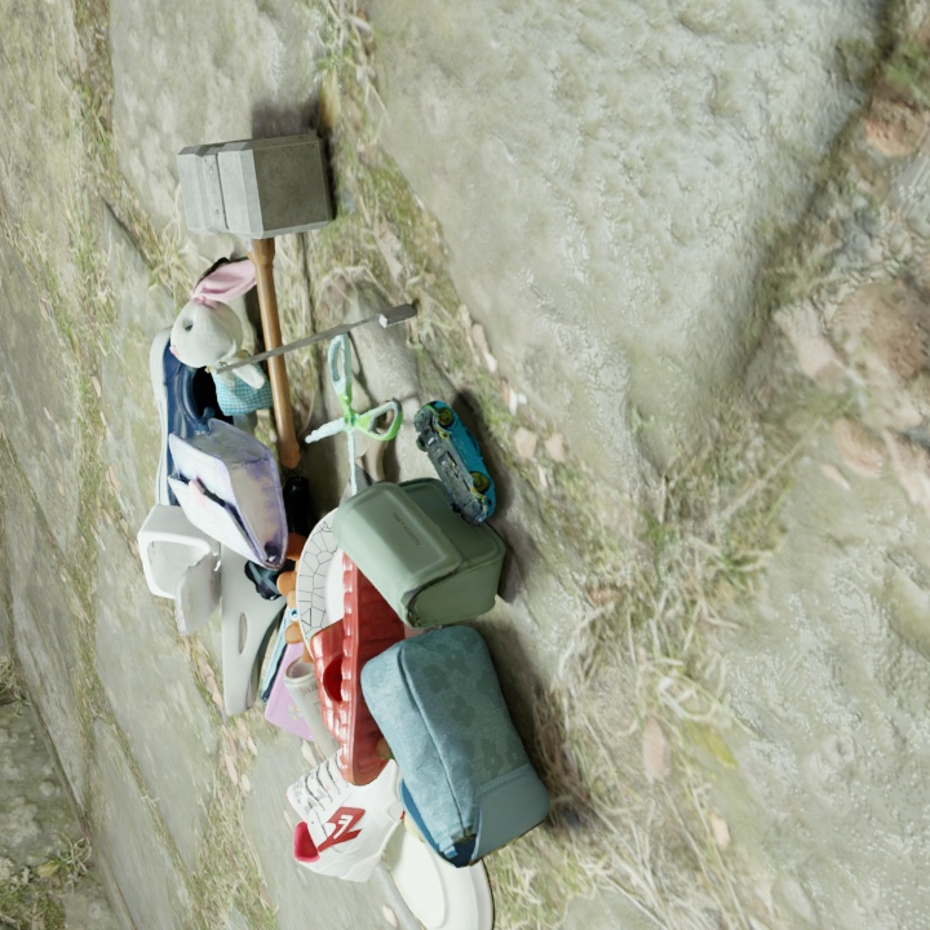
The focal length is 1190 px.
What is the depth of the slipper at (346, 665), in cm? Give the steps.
Edges: (368, 580), (344, 777)
Actual size across the line of sight ≈ 17.7 cm
Size in pixels = sqrt((368 - 344)^2 + (777 - 580)^2) = 198 px
Depth = focal length * actual size / size in pixels = 1190 * 17.7 / 198 = 106.4 cm
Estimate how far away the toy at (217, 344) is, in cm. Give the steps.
Edges: (215, 263), (235, 421)
Actual size across the line of sight ≈ 17.0 cm
Size in pixels = sqrt((235 - 215)^2 + (421 - 263)^2) = 159 px
Depth = focal length * actual size / size in pixels = 1190 * 17.0 / 159 = 127.2 cm
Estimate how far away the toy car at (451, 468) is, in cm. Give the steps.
Edges: (422, 405), (491, 517)
Actual size across the line of sight ≈ 10.6 cm
Size in pixels = sqrt((491 - 422)^2 + (517 - 405)^2) = 132 px
Depth = focal length * actual size / size in pixels = 1190 * 10.6 / 132 = 95.6 cm
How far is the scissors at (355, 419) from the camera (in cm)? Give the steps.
Edges: (345, 333), (351, 496)
Actual size across the line of sight ≈ 14.9 cm
Size in pixels = sqrt((351 - 345)^2 + (496 - 333)^2) = 163 px
Depth = focal length * actual size / size in pixels = 1190 * 14.9 / 163 = 108.8 cm
